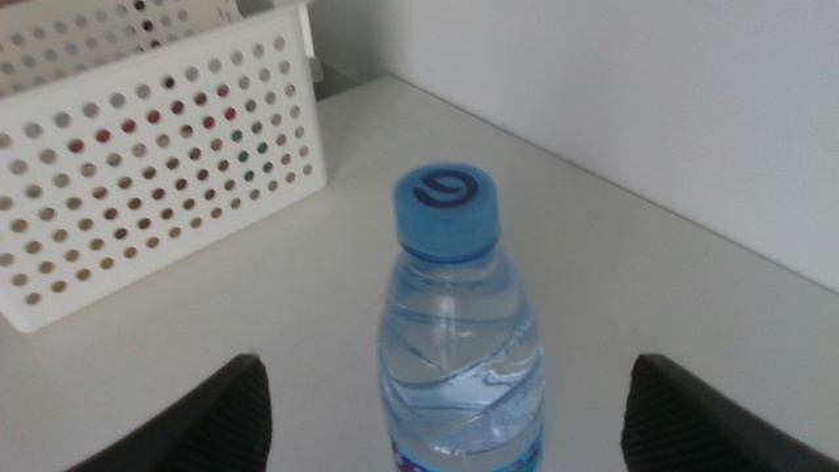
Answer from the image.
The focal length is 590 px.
**On which side, left or right, of the fingers is the dustbin @ <146, 157>?**
left

**how far ahead of the gripper tips is the dustbin @ <146, 157> along its axis**
0.257 meters

